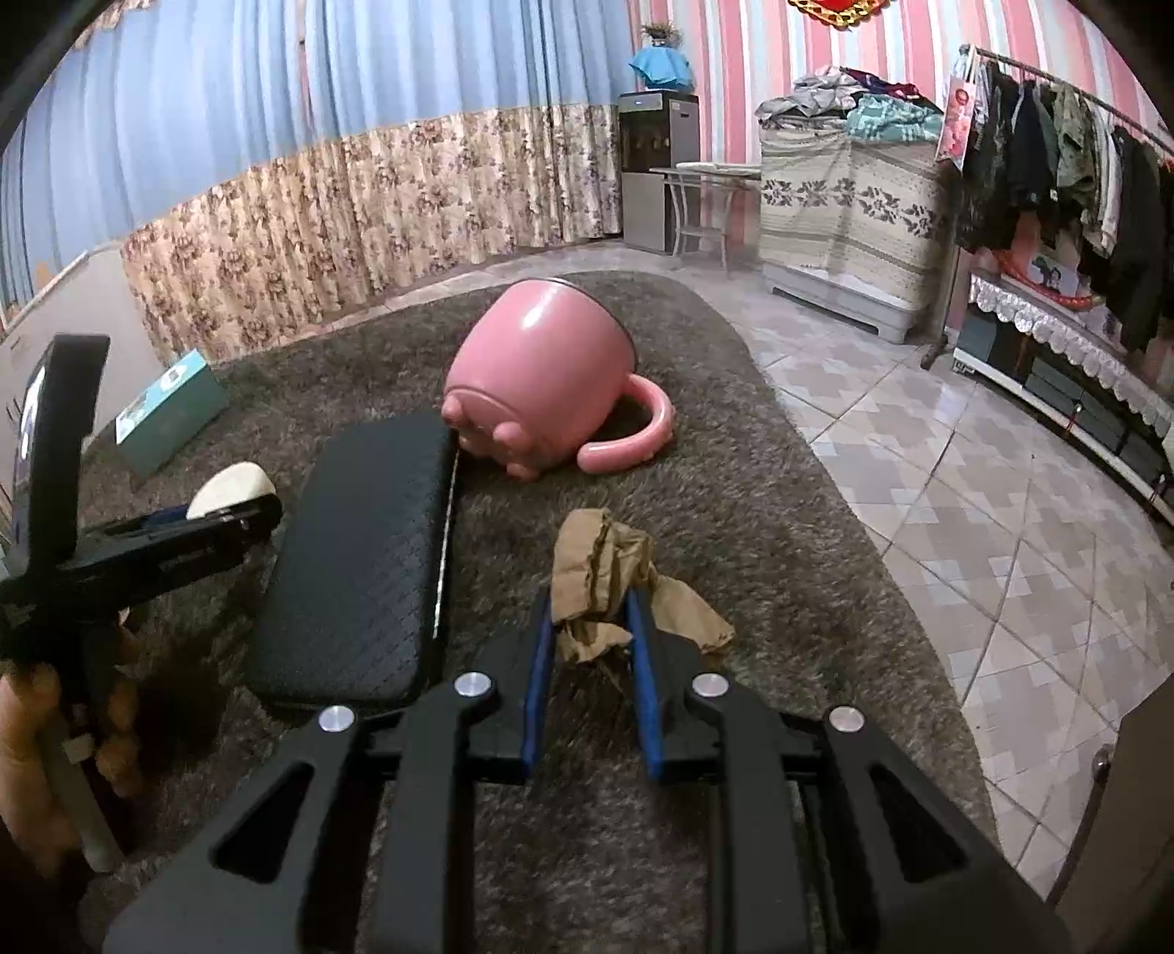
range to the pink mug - 18.1 cm.
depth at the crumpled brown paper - 11.5 cm.
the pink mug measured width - 9.7 cm.
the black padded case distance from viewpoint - 15.8 cm.
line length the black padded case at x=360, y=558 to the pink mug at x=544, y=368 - 10.6 cm.
